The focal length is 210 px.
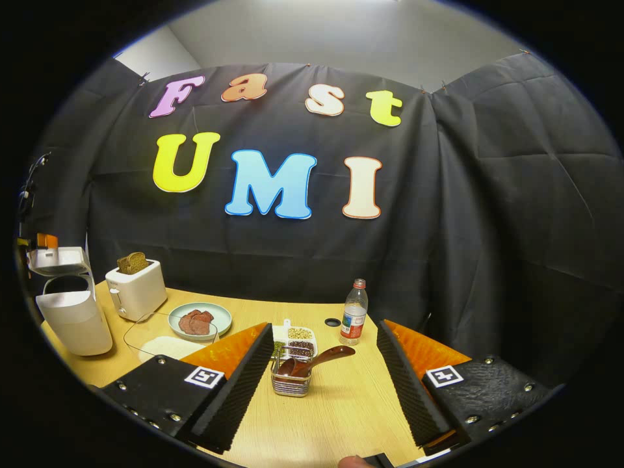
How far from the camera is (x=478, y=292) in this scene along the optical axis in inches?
22.23

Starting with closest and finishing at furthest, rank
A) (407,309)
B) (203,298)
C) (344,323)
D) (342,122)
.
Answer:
(344,323) → (203,298) → (407,309) → (342,122)

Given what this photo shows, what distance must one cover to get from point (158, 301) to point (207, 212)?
48.8 centimetres

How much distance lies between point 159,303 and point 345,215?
0.879m

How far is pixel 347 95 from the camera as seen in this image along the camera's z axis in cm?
88.5

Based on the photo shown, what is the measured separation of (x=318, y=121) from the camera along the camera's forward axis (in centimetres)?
88.2

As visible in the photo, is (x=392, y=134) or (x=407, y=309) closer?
(x=407, y=309)

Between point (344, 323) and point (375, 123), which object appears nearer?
point (344, 323)

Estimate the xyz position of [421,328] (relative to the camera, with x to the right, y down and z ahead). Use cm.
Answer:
(47.8, 47.5, 74.0)

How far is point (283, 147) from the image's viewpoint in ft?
2.869

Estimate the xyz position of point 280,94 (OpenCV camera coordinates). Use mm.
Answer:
(-178, -820, 843)

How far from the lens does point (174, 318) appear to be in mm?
511

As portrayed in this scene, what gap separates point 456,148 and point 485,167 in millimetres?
218

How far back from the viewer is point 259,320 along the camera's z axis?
0.625 metres

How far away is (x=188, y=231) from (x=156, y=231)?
189mm

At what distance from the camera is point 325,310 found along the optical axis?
2.444ft

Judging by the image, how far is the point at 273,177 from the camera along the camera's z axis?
878 mm

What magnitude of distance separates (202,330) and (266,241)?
0.511 meters

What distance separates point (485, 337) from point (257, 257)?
3.434 feet

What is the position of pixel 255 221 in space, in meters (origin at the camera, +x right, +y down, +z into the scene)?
(-0.245, -0.060, 0.885)

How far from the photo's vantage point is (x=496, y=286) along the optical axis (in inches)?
20.32

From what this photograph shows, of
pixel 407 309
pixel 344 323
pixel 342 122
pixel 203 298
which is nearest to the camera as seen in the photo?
pixel 344 323
